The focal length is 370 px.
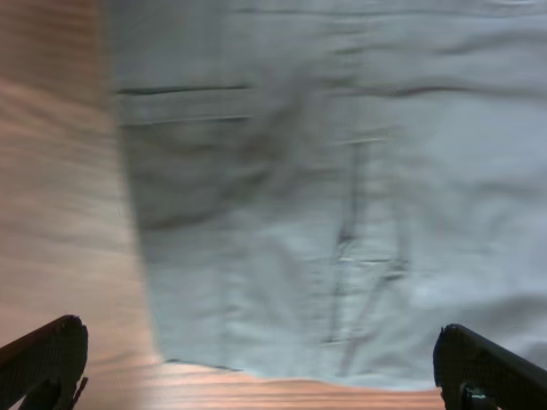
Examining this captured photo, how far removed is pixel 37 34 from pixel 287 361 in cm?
24.2

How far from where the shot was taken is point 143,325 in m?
0.230

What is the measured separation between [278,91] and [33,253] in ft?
0.497

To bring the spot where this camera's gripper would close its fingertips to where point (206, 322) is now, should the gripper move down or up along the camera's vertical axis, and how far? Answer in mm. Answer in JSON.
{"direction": "down", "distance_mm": 41}

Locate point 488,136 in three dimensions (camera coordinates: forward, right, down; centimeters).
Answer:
(18.9, 10.9, -3.5)

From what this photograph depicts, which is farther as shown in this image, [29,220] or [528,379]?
[29,220]

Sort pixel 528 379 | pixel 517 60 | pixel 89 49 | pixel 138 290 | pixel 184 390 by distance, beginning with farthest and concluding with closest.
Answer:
pixel 184 390
pixel 138 290
pixel 517 60
pixel 89 49
pixel 528 379

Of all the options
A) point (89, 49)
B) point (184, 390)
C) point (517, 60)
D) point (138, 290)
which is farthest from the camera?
point (184, 390)

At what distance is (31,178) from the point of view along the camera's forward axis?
0.168 metres

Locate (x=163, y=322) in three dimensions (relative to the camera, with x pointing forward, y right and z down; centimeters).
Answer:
(23.1, -6.9, 7.4)

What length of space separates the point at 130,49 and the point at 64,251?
0.112 meters

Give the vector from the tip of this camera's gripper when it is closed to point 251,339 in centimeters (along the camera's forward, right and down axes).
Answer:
(15.5, -1.2, 5.8)

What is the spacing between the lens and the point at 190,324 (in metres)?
0.234

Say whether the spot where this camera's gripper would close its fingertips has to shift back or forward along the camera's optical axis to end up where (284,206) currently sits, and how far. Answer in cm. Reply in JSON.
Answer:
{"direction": "forward", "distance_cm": 10.1}

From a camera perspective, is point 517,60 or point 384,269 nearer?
point 517,60

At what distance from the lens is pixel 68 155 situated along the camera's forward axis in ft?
0.540

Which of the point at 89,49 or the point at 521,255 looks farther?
the point at 521,255

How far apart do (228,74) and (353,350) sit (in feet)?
0.653

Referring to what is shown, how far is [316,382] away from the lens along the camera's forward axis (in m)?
0.288

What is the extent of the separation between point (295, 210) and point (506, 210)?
126mm

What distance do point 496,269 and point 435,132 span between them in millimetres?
116

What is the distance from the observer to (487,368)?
0.248 ft

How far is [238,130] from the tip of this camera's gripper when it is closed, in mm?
102

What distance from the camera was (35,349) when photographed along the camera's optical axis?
0.240 feet

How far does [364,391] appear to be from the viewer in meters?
0.305

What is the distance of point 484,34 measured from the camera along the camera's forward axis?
16.2 cm

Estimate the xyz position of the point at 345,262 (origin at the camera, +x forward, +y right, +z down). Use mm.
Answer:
(223, 43, 34)
